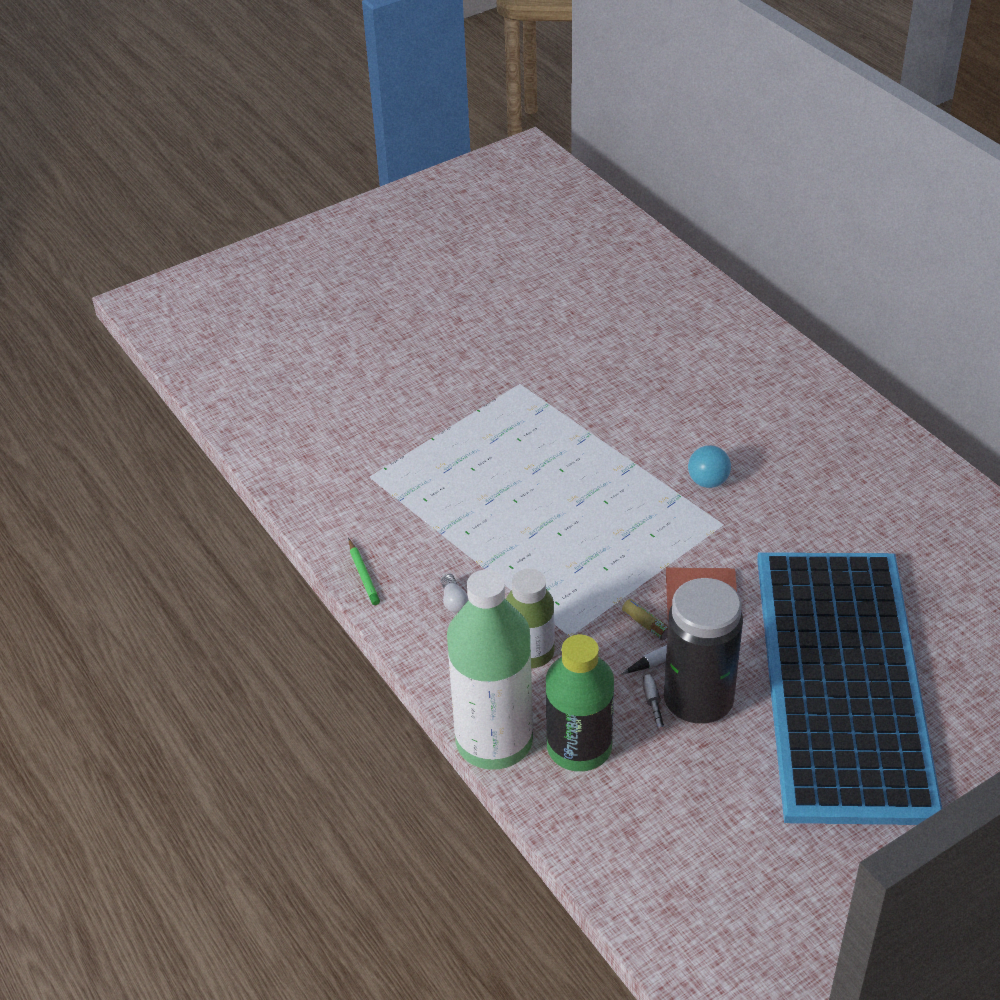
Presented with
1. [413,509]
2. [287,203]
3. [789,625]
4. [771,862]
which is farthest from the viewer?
[287,203]

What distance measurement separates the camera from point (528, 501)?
164.4 centimetres

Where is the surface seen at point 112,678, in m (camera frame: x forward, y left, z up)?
(2.506, 0.593, -0.273)

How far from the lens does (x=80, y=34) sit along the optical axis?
12.910 ft

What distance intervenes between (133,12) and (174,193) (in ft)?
2.678

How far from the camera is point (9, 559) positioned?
106.00 inches

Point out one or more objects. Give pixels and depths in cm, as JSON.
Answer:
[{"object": "battery", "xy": [645, 619], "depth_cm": 151.1}, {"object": "bulb", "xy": [453, 594], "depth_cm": 152.7}]

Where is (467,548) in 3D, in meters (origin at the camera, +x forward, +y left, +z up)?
(1.600, 0.032, -0.047)

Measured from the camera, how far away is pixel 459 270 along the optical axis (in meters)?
1.922

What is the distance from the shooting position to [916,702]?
143.2cm

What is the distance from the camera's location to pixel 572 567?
1.578 metres

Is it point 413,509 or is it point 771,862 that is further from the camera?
point 413,509

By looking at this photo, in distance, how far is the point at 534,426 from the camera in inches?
67.86

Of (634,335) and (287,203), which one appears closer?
(634,335)

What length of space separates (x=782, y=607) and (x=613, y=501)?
219 mm

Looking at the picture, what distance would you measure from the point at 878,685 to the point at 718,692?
15.1 cm

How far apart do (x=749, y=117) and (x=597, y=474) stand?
1.580ft

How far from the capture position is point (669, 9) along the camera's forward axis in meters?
1.896
